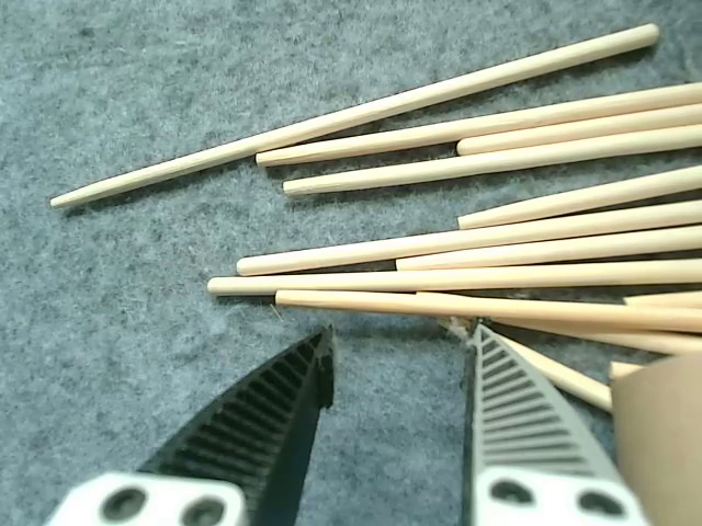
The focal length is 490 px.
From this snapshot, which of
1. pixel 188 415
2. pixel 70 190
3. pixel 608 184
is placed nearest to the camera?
pixel 608 184

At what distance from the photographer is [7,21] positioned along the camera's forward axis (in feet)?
0.632

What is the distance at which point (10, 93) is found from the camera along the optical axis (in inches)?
7.33

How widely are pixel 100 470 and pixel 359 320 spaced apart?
0.094m

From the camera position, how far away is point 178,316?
0.156m

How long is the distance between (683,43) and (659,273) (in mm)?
64

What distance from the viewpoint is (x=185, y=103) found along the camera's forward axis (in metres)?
0.167

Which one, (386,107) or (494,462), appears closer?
(494,462)

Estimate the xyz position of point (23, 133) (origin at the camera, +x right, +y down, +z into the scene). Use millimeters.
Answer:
(-120, -47, 182)

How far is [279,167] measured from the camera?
156mm

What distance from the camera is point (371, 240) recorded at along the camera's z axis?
0.478 ft

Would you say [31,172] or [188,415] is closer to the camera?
[188,415]

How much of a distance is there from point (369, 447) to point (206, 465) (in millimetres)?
64

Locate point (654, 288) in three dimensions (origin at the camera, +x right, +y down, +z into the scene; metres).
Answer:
(0.077, 0.007, 0.127)

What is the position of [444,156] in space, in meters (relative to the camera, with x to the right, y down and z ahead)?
(0.028, -0.031, 0.145)

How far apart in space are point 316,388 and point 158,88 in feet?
0.393

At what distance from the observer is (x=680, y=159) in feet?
0.424

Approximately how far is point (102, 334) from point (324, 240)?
8.0 cm

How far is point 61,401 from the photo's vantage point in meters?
0.161

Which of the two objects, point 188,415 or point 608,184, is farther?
point 188,415

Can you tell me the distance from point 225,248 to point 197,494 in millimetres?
94

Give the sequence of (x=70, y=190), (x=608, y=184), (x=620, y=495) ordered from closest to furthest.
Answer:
(x=620, y=495)
(x=608, y=184)
(x=70, y=190)

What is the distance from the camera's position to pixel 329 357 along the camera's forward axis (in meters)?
0.120
